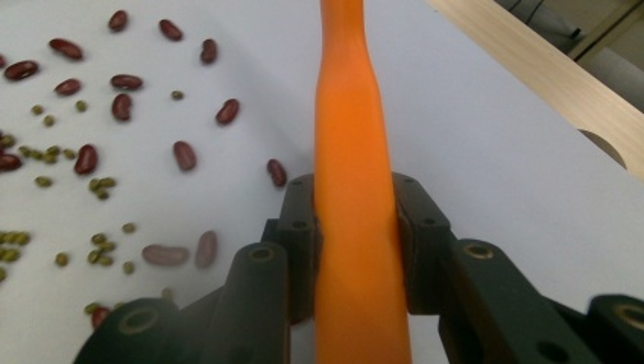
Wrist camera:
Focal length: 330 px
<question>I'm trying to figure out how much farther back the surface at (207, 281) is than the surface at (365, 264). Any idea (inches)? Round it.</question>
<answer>2 inches</answer>
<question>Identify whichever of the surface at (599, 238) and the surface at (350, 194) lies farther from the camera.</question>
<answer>the surface at (599, 238)</answer>
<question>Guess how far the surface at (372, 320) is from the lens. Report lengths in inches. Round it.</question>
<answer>3 inches</answer>
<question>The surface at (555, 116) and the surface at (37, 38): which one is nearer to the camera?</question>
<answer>the surface at (37, 38)</answer>
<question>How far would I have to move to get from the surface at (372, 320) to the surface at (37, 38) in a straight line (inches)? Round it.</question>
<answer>9 inches</answer>
